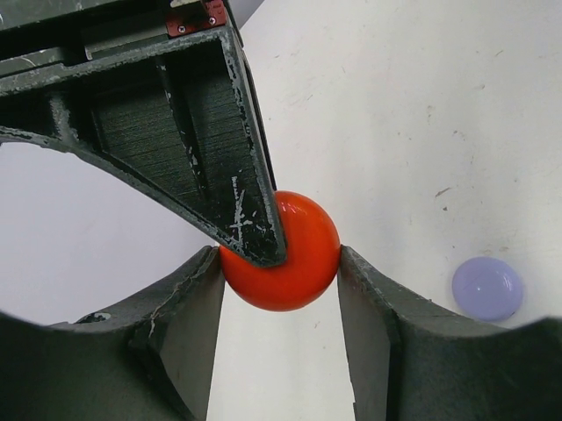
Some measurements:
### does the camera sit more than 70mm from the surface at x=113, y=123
Yes.

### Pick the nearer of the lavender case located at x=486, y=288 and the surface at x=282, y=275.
The surface at x=282, y=275.

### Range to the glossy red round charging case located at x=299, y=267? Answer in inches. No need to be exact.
About 5in.

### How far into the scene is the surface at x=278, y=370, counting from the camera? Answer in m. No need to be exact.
About 0.46m.

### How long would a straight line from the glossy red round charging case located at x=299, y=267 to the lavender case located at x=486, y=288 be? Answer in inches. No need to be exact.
About 8in.

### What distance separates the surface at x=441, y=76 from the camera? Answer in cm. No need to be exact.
About 34cm.

